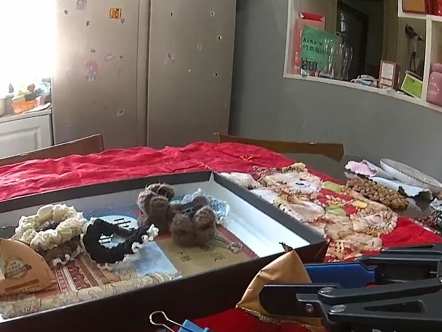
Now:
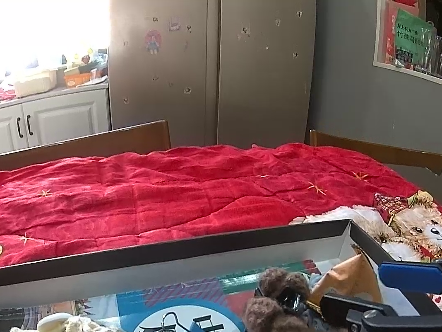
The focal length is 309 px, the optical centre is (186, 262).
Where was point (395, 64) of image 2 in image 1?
[301, 74]
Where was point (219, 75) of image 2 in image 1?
[147, 97]
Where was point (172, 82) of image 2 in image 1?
[107, 106]
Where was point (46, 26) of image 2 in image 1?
out of view
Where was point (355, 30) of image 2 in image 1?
[268, 47]
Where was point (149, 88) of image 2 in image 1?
[87, 112]
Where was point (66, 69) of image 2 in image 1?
[14, 97]
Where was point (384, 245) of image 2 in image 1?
[250, 190]
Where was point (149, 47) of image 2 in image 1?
[87, 75]
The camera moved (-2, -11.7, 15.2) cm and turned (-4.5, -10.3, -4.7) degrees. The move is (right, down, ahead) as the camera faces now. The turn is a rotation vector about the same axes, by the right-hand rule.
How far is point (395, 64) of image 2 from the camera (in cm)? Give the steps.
Same point in image 1: (301, 74)
Lens distortion: too large to triangulate
Depth ≈ 75.7 cm
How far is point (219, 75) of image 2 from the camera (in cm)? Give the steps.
Same point in image 1: (147, 97)
Lens distortion: too large to triangulate
Depth ≈ 110.2 cm
